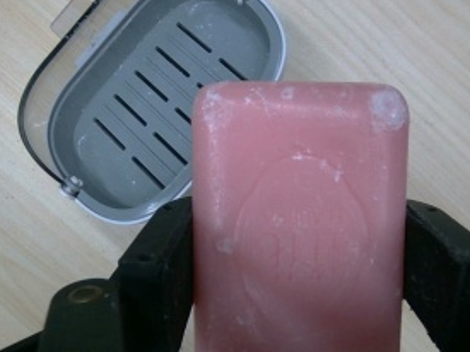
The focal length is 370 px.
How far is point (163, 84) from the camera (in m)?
0.189
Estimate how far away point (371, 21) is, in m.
0.218
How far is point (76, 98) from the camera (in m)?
0.188
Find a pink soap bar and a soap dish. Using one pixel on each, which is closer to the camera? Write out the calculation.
Pink soap bar: at (298, 168), depth ≈ 8.1 cm
Soap dish: at (146, 48), depth ≈ 19.3 cm
Depths: 8.1 < 19.3
Closer: pink soap bar
